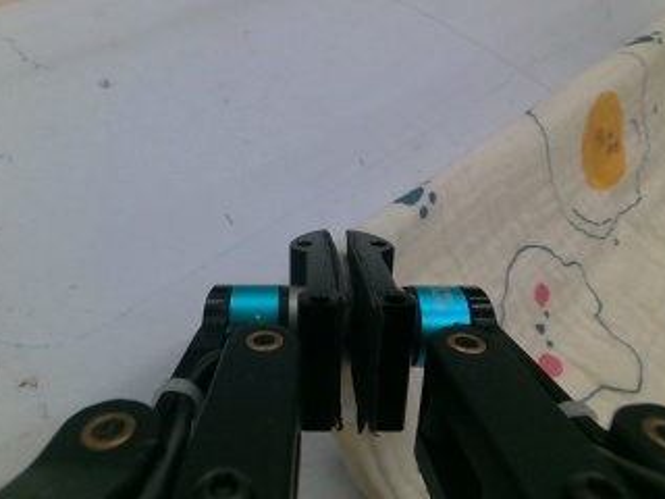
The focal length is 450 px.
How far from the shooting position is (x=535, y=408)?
2.35 inches

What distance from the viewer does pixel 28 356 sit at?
129 mm

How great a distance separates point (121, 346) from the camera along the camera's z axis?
136 millimetres

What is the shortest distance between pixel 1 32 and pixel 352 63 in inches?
7.33

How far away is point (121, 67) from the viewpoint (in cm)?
21.6

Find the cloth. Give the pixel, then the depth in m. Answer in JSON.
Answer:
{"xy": [580, 208], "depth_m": 0.193}

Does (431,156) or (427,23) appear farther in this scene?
(427,23)

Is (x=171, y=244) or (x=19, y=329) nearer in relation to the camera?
(x=19, y=329)

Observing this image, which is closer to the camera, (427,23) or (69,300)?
(69,300)

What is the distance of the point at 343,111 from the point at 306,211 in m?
0.068

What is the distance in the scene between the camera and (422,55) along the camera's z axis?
0.261 meters

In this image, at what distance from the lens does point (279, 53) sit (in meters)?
0.242

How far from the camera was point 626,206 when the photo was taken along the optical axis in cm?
20.6

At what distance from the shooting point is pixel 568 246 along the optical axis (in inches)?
7.26

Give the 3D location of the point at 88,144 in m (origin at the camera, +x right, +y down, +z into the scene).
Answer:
(-0.104, -0.045, 0.183)

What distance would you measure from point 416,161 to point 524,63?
119 mm

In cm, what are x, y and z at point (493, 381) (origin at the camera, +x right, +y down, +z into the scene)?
(2.2, 1.8, 6.5)

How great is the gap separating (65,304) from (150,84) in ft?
0.400
